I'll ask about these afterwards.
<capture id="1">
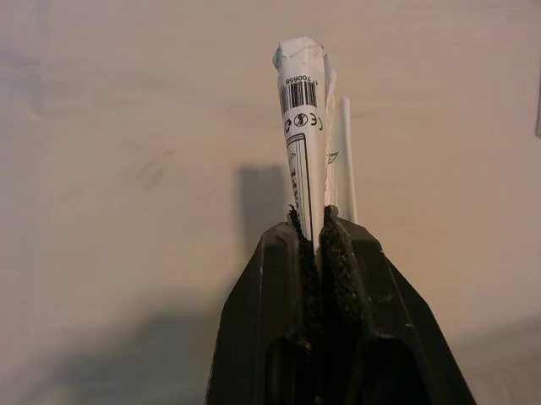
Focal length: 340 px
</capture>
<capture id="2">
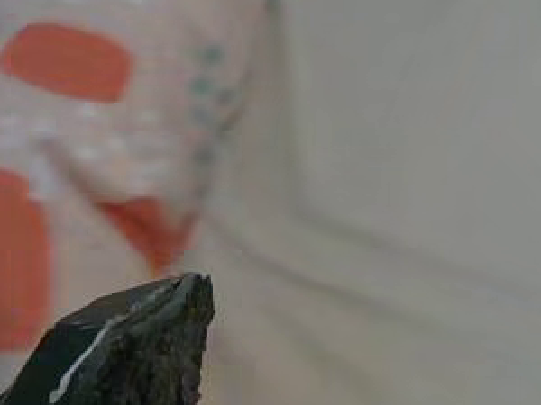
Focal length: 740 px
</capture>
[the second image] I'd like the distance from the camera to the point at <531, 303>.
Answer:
0.390 meters.
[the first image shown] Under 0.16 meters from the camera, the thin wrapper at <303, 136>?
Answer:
Yes.
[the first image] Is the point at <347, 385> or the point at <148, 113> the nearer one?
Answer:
The point at <347, 385>.
